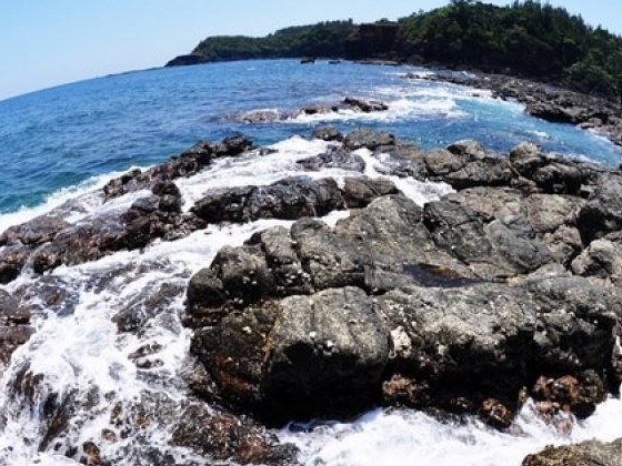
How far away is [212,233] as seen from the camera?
21711 millimetres

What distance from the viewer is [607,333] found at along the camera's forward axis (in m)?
14.2

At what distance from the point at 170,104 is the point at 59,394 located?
57621mm

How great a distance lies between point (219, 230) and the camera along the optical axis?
2202 centimetres

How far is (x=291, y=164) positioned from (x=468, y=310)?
17900mm

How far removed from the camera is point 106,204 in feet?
85.1

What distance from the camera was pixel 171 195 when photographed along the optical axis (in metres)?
24.0

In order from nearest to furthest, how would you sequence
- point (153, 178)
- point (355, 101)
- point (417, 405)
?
1. point (417, 405)
2. point (153, 178)
3. point (355, 101)

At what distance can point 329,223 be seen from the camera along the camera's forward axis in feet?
74.1

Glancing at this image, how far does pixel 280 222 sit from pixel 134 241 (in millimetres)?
6448

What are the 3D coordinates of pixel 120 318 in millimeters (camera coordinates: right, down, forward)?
(-6421, 2893, 16178)

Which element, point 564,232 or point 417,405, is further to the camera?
point 564,232

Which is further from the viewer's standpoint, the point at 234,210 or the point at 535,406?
the point at 234,210

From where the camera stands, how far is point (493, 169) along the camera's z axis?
90.9ft

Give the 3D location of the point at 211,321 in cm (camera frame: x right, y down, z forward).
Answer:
(-314, 277, 1525)

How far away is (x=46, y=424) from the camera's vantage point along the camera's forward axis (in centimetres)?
1315

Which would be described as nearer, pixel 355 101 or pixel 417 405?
pixel 417 405

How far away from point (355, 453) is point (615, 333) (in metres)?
9.11

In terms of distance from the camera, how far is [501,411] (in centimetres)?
1304

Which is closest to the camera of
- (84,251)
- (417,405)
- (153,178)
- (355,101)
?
(417,405)

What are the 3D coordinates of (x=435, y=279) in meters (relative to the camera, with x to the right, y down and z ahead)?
(4.15, 1.54, 16.61)

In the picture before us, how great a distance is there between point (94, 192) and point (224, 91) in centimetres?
4976

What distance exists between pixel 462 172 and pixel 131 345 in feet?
65.7
